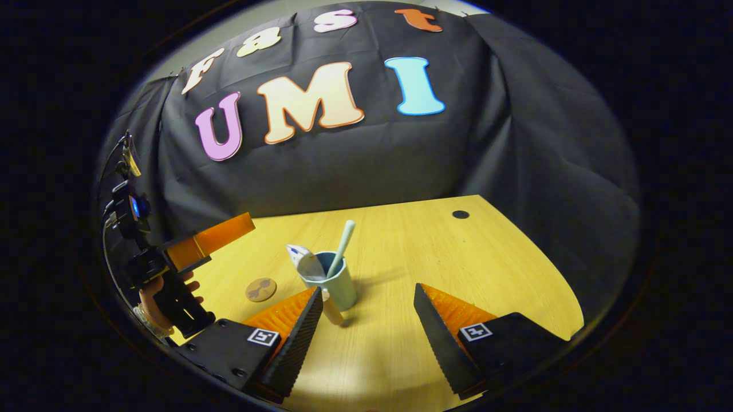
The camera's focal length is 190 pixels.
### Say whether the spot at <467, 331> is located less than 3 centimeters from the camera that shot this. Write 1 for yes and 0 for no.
0

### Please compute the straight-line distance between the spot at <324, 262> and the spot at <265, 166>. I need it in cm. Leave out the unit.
55.6

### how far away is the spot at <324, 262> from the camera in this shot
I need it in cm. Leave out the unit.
30.5

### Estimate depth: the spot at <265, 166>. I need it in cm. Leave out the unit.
63.6

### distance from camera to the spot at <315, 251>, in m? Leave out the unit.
0.461

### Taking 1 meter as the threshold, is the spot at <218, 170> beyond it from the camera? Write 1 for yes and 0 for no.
0

